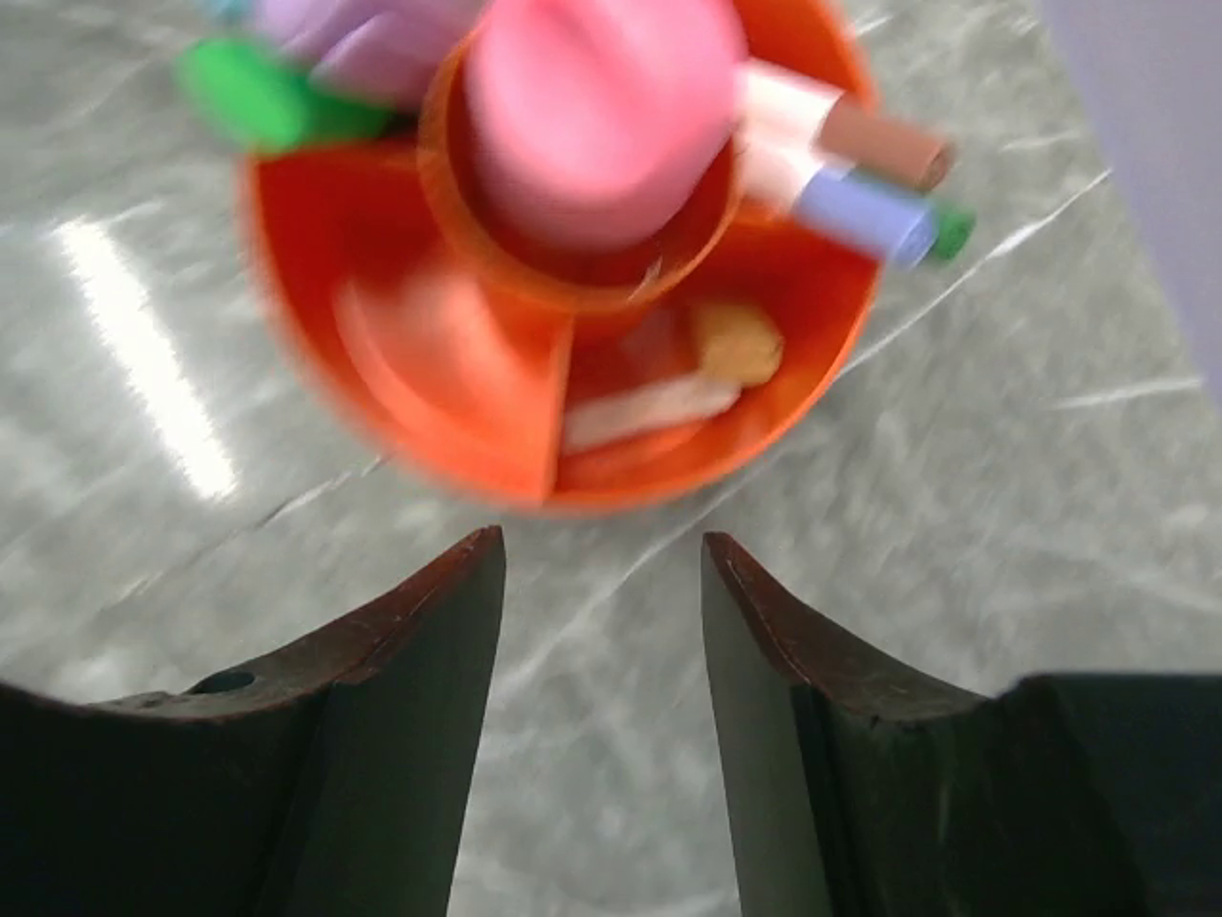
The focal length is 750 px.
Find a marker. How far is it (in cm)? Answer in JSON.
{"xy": [804, 109], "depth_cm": 17.8}
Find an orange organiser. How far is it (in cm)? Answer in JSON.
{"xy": [451, 333], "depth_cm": 23.5}
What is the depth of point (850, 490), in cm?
28.1
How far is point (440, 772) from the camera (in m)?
0.102
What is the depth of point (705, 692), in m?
0.277
